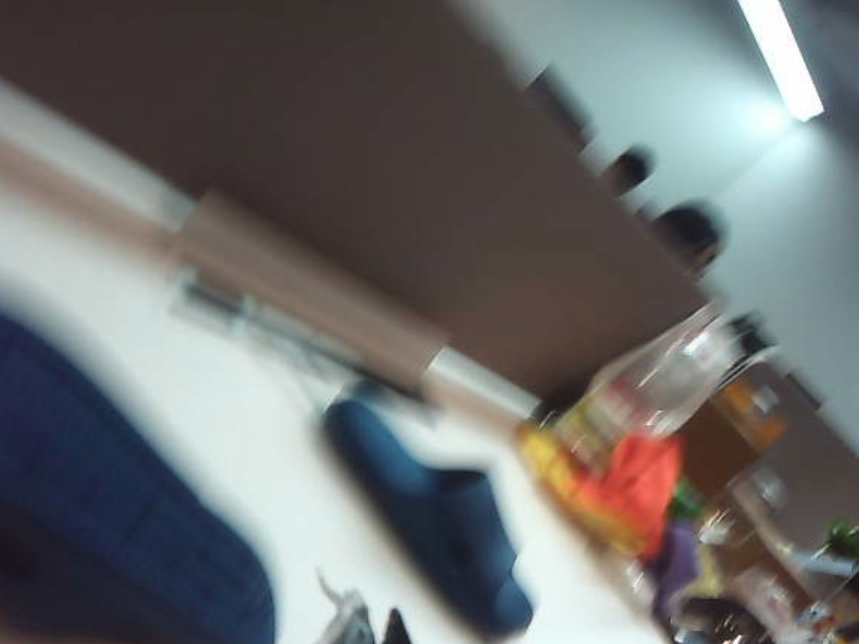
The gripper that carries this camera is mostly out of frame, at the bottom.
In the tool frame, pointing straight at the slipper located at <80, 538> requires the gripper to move down.
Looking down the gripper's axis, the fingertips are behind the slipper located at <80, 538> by 0.171 metres.
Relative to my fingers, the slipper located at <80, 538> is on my left.
